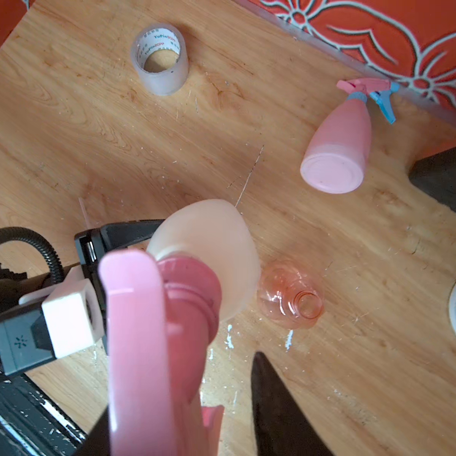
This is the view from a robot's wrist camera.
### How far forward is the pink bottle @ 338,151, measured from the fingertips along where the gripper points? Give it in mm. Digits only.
275

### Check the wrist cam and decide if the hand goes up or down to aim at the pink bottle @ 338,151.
up

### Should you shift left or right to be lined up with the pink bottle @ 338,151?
right

